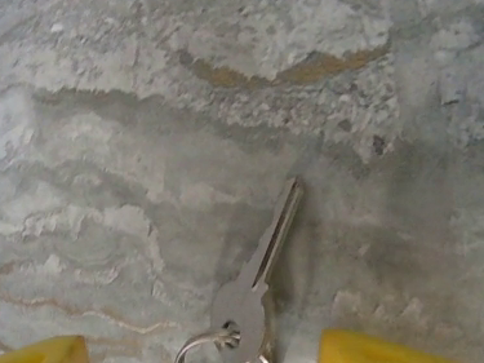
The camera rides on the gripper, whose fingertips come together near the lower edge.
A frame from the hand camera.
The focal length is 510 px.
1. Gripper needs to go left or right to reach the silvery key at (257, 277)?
Right
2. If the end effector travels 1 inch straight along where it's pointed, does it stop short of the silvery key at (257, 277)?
No
